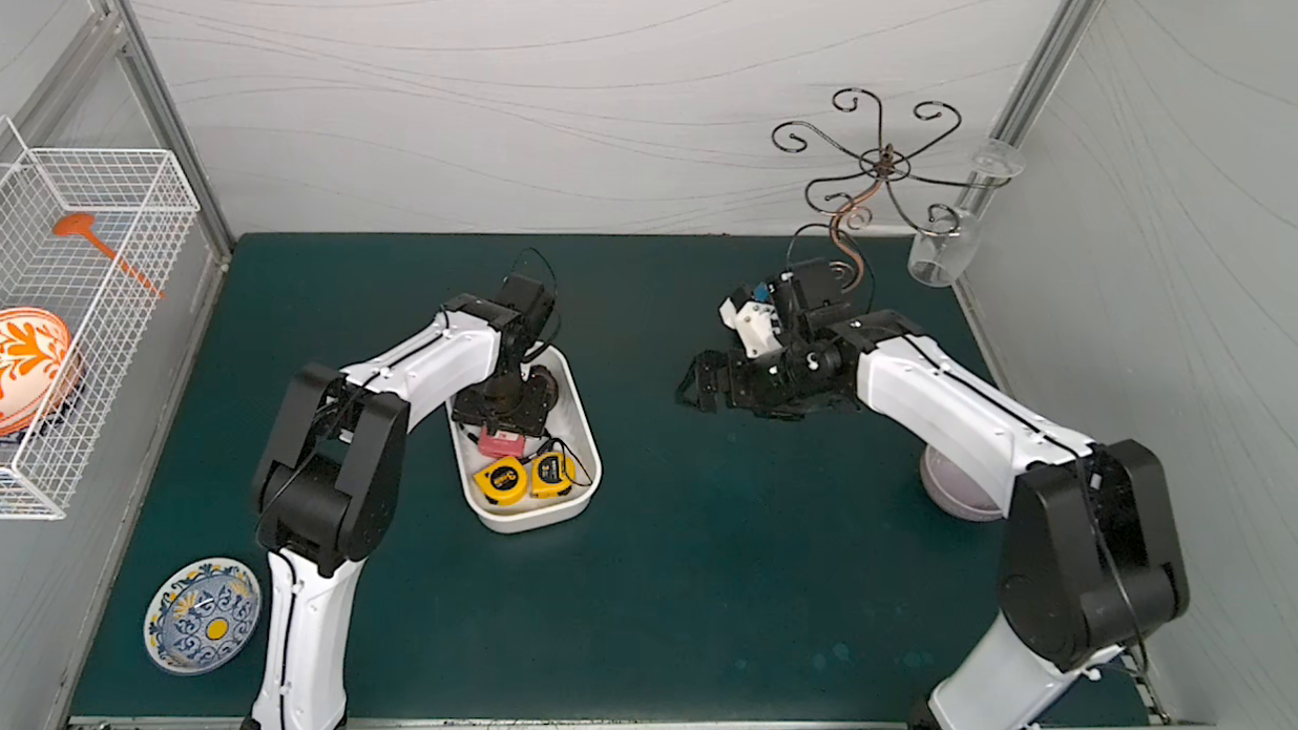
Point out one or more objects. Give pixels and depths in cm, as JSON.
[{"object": "black yellow tape measure", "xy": [552, 473], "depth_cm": 94.3}, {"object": "white storage box", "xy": [568, 424], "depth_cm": 100.7}, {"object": "pink tape measure", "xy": [495, 442], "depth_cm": 97.4}, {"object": "orange funnel", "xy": [70, 225], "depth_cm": 79.3}, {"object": "orange patterned plate", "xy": [3, 375], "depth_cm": 65.0}, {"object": "clear glass cup", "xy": [936, 257], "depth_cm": 99.2}]
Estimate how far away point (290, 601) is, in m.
0.585
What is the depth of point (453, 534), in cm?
91.3
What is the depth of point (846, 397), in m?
0.671
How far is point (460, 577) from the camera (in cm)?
87.7
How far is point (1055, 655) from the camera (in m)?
0.487
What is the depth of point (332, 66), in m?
1.025
